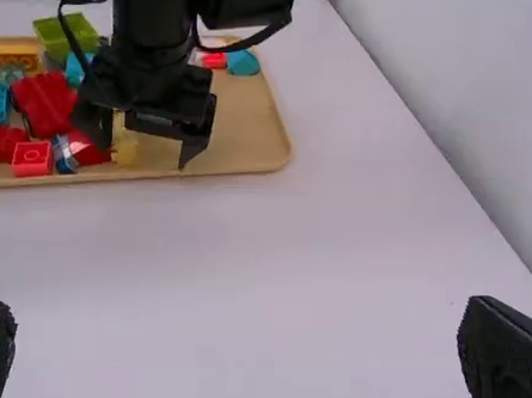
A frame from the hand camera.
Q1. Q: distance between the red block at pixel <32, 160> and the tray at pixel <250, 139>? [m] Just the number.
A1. 0.227

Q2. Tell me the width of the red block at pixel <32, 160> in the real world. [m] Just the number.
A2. 0.037

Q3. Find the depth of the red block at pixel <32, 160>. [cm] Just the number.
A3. 44.3

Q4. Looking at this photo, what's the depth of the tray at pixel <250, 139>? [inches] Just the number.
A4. 20.9

